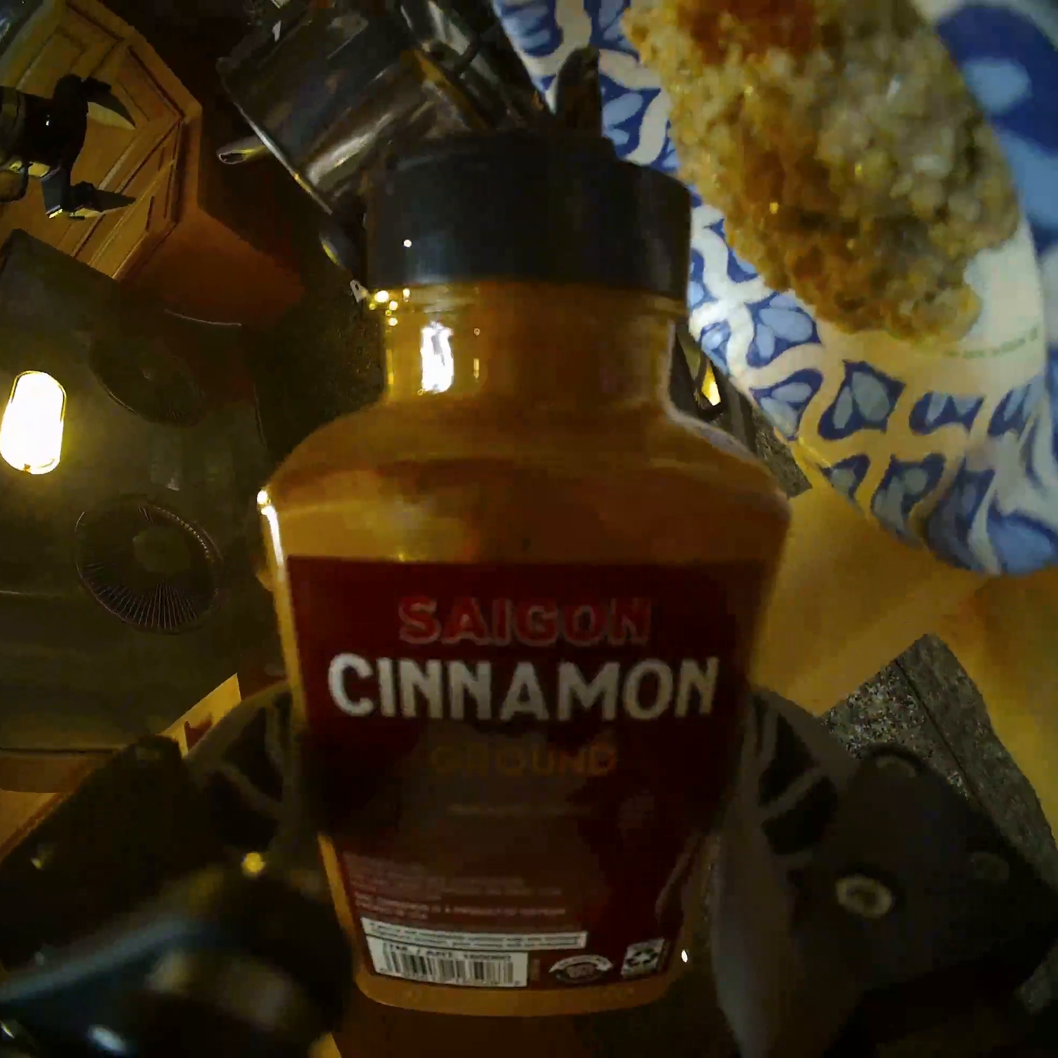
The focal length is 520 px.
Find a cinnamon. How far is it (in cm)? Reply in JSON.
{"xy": [518, 590], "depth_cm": 6.8}
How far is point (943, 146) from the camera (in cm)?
6.2
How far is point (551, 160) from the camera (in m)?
0.063
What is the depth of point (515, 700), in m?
0.073
